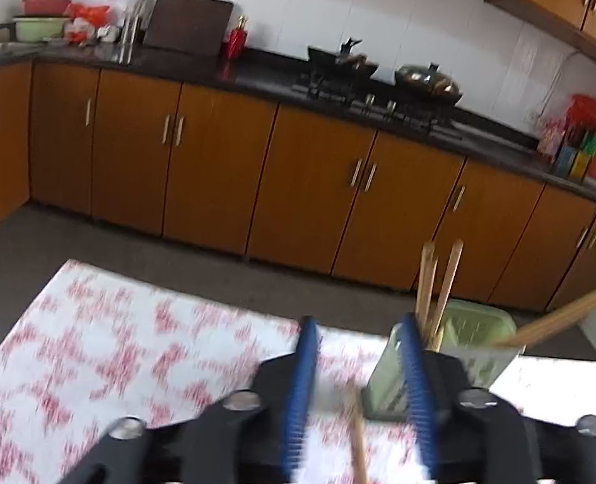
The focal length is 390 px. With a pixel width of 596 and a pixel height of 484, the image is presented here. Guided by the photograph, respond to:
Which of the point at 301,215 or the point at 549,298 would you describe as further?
the point at 549,298

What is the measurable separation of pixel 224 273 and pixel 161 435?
158.3cm

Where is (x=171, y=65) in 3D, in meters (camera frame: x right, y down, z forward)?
(-0.533, -0.695, 1.397)

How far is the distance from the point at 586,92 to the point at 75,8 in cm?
291.4

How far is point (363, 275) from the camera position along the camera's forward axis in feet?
5.581

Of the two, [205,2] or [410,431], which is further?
[205,2]

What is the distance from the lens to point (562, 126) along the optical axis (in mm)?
1735

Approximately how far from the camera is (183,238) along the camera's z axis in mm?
1654

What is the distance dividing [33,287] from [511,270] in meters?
2.060

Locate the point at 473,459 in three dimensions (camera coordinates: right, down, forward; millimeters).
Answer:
(33, 44, 62)

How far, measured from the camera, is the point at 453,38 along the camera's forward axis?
166.6 cm

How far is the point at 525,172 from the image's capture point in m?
1.407

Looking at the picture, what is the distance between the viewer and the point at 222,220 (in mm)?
1598

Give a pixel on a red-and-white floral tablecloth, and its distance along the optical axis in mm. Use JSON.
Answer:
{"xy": [110, 387], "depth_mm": 358}

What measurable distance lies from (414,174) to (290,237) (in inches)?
22.27

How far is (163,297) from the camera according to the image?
49.6cm

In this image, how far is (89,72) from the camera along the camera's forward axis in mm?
1302

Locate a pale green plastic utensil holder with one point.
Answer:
[456,349]

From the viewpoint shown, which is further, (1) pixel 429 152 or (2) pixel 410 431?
(1) pixel 429 152
